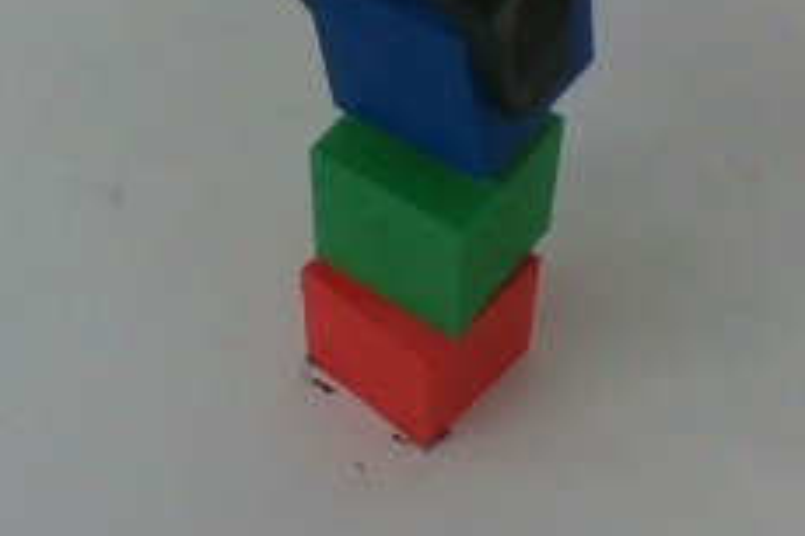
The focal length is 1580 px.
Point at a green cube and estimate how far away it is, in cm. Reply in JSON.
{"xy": [425, 229], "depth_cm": 40.3}
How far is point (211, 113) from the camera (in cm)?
55.3
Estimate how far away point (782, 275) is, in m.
0.509
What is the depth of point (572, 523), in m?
0.460
